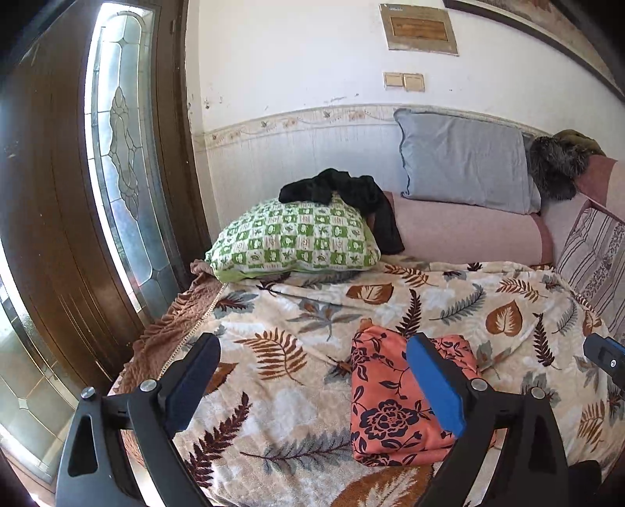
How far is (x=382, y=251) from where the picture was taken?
76.2cm

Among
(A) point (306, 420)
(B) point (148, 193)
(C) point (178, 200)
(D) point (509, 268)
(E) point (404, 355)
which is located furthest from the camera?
(C) point (178, 200)

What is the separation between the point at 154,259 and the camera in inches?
35.48

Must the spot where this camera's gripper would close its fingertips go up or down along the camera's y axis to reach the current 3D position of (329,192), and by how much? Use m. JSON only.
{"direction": "up", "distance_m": 0.285}

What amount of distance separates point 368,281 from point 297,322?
0.257m

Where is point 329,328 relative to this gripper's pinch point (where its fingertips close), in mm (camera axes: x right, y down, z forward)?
(40, 104, 408)

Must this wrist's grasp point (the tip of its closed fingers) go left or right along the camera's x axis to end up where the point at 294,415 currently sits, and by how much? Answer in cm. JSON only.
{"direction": "left", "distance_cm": 2.8}

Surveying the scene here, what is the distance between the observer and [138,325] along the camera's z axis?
786mm

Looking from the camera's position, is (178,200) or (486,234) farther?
(178,200)

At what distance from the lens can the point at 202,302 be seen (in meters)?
0.656

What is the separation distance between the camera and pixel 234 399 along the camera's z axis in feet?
1.208

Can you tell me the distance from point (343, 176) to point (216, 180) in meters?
0.749

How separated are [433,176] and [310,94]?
2.054 ft

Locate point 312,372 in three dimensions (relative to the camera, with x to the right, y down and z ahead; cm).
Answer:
(0.1, 19.8, 42.6)

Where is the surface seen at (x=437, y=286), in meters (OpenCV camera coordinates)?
(0.371, 0.055, 0.636)

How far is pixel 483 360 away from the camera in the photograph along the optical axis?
387 mm

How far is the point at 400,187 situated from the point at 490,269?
512 millimetres

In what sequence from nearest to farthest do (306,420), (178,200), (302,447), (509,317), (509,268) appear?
(302,447) → (306,420) → (509,317) → (509,268) → (178,200)

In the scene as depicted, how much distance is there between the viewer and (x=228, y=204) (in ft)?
4.019

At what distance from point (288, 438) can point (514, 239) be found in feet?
3.031

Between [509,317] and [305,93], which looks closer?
[509,317]

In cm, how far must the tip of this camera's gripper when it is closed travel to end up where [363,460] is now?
25.5

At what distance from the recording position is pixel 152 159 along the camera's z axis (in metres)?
0.805

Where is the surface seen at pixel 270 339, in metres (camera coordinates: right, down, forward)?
(-0.092, 0.159, 0.515)

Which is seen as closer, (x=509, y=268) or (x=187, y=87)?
(x=509, y=268)

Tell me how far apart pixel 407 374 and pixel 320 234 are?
0.445m

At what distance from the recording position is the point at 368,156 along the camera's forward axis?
0.924 m
